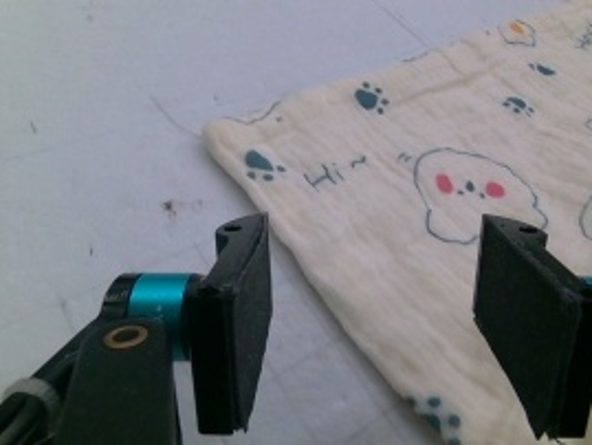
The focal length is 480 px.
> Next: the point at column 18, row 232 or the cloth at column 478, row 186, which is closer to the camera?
The point at column 18, row 232.
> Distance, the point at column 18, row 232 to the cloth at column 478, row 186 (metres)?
0.163 m.
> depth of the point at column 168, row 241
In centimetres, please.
15.1 cm.
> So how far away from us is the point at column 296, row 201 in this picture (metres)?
0.170 m.
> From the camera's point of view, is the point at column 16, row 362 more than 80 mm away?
Yes.
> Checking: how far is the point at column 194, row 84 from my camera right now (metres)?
0.200 m.
